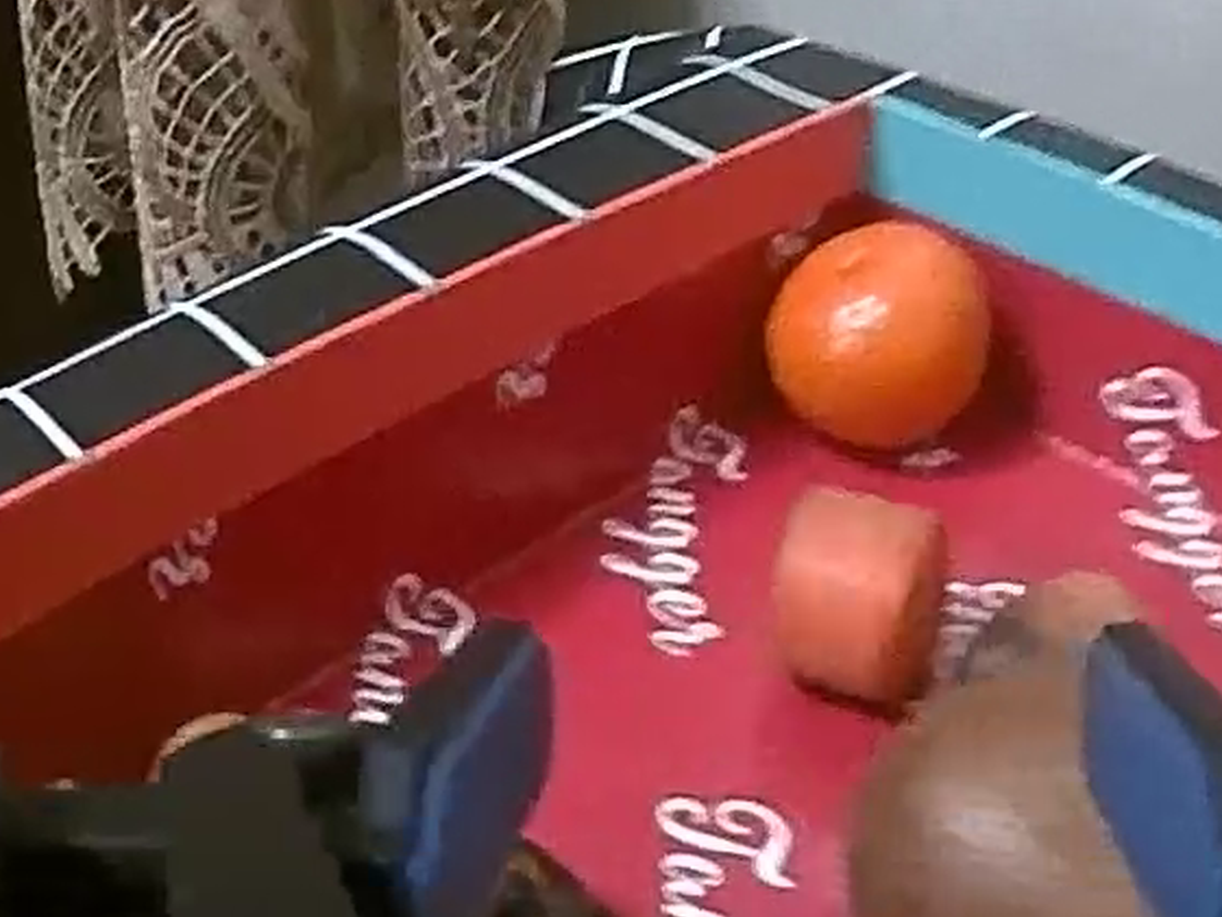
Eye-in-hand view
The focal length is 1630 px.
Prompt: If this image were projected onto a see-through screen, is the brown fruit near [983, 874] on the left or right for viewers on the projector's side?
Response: right

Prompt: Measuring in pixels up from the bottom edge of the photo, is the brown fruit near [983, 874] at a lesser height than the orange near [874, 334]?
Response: yes

